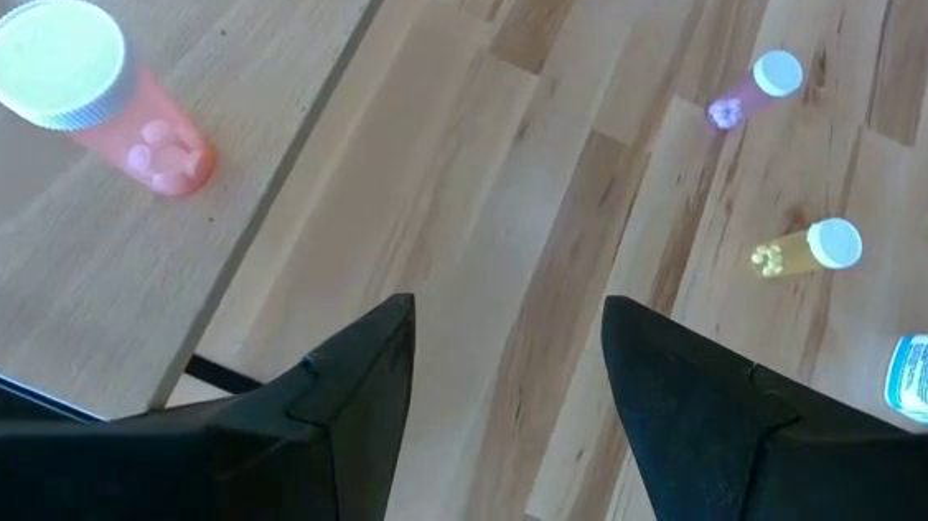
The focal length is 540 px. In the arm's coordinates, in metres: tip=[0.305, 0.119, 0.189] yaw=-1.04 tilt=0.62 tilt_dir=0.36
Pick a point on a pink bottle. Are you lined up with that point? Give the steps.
Pink bottle: pixel (88, 93)
Where the gripper would land if it went straight down: (448, 355)
Offset right in the image ≈ -0.087 m
Offset up in the image ≈ 0.044 m
Image right, in the arm's axes = (cos(yaw), sin(yaw)) = (cos(-1.04), sin(-1.04)) = (0.506, -0.862)
Image up, in the arm's axes = (-sin(yaw), cos(yaw)) = (0.862, 0.506)
Move = offset right × image right + offset up × image up = -0.087 × (0.506, -0.862) + 0.044 × (0.862, 0.506) = (-0.006, 0.097) m
New position = tip + move = (0.305, 0.119) + (-0.006, 0.097) = (0.299, 0.216) m
Distance to move = √((-0.006)² + 0.097²) = 0.097 m
Lined up (within 0.02 m)? 0.097 ≥ 0.02, so no
